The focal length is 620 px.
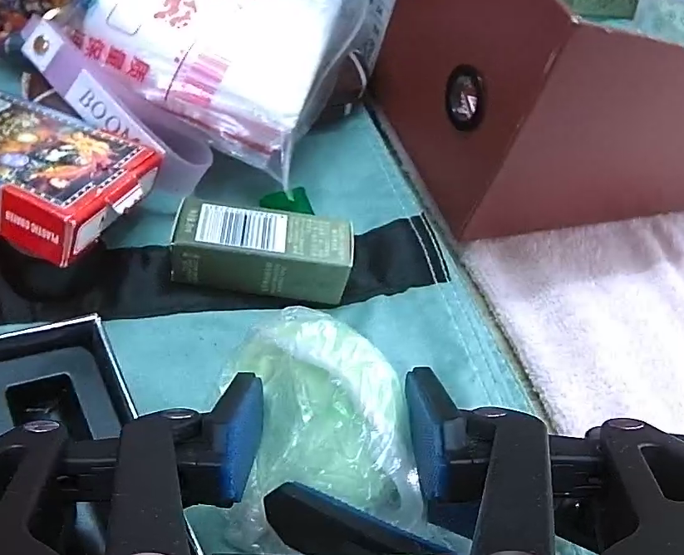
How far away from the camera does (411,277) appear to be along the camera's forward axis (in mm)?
234

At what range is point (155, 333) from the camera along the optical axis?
0.656 ft

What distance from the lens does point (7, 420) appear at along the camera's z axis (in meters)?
0.13

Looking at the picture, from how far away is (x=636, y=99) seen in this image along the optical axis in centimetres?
20.4

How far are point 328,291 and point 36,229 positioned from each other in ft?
0.33

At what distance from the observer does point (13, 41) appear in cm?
25.7

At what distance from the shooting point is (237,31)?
218 millimetres

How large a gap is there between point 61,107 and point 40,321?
0.09 meters

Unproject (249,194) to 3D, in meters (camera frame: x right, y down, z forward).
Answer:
(-0.037, -0.034, 0.248)

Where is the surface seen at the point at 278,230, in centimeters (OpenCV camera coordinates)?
(-2.2, -1.6, 21.1)

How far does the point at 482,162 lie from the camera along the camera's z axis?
8.92 inches

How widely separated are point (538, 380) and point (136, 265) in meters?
0.15

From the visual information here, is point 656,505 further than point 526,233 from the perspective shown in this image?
No

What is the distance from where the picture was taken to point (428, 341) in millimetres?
217

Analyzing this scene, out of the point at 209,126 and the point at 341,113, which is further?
the point at 341,113

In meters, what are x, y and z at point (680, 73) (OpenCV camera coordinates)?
(0.128, -0.075, 0.199)

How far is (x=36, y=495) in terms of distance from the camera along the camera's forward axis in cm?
7.4

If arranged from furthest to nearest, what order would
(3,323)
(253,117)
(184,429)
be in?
(253,117), (3,323), (184,429)

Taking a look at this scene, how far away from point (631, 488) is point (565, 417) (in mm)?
140

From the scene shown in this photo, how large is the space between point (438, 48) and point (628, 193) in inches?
4.39

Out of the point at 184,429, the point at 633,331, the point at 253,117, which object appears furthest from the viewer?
the point at 633,331

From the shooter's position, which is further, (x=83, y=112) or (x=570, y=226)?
(x=570, y=226)

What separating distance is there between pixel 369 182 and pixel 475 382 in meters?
0.10
